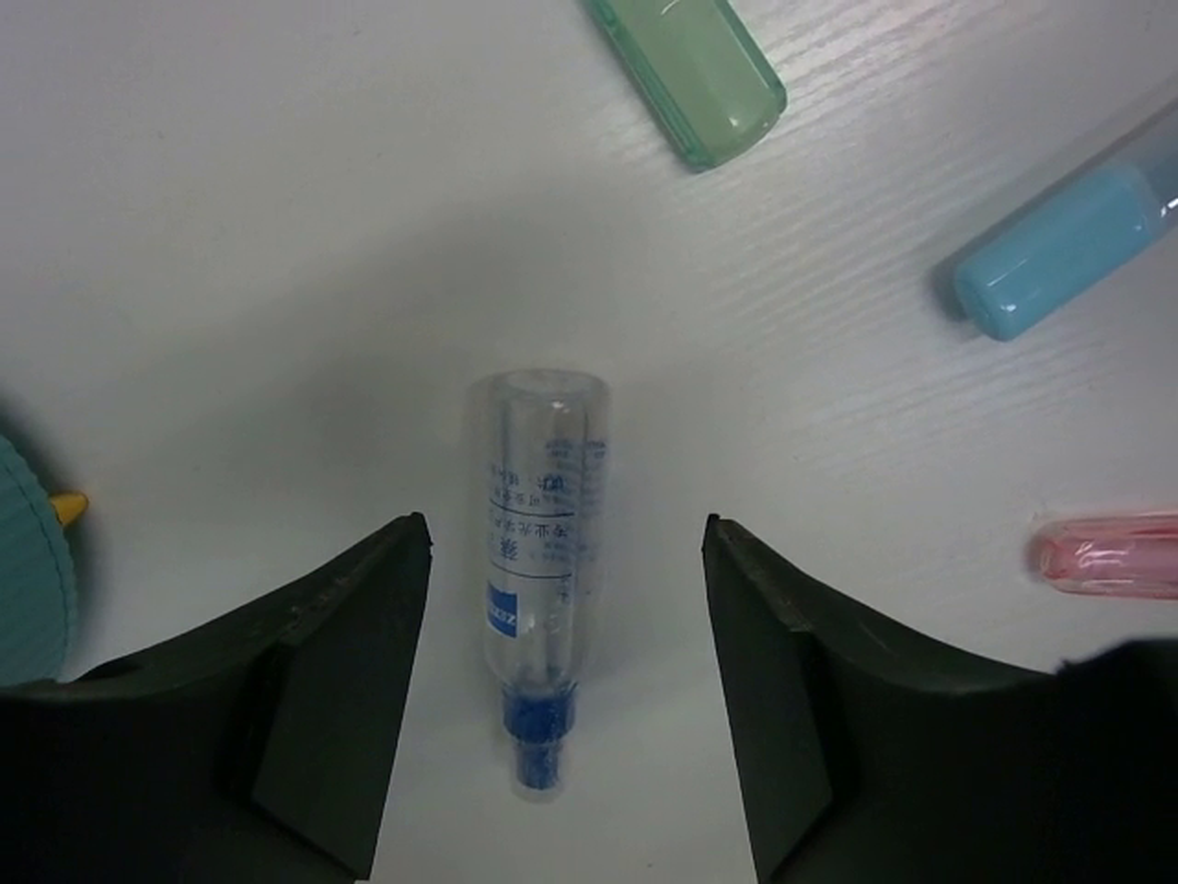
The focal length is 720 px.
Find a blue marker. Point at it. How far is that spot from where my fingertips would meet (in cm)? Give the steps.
Where the fingertips would meet: pixel (562, 533), depth ≈ 14.9 cm
Blue marker: pixel (1118, 207), depth ≈ 17.0 cm
Ahead = object depth - fingertip depth = 17.0 - 14.9 = 2.1 cm
Right of the fingertips ≈ 13.1 cm
Down from the fingertips ≈ -7.5 cm
Total distance = sqrt(ahead^2 + right^2 + down^2) = sqrt(2.1^2 + 13.1^2 + (-7.5)^2) = 15.2 cm
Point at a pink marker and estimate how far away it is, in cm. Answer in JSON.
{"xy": [1090, 557], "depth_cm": 21.1}
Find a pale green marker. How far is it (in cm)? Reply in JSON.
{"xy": [713, 91], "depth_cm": 16.7}
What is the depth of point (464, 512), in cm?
21.4
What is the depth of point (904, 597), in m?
0.220
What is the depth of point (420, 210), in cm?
18.7
